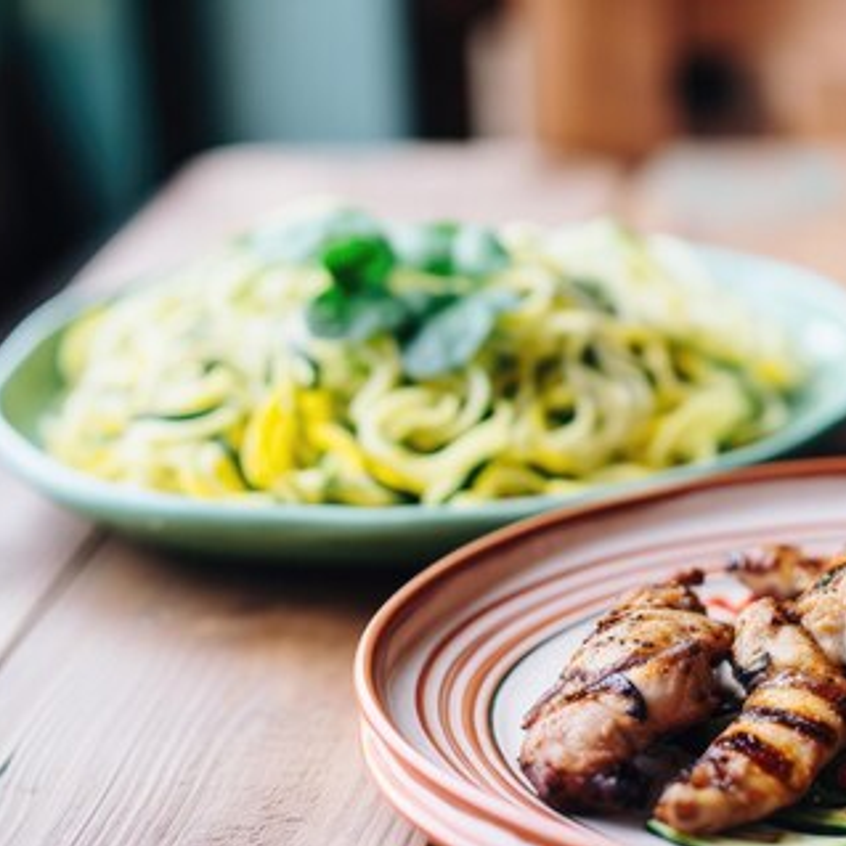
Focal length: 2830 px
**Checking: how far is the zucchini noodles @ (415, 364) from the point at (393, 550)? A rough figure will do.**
75 mm.

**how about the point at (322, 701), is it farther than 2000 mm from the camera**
Nope.

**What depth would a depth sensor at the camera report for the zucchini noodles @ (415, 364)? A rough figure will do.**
873 mm.

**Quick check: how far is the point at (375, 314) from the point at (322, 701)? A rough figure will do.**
151 mm.

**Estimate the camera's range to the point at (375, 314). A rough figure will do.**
878 mm.

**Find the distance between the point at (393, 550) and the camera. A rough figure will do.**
824 mm.

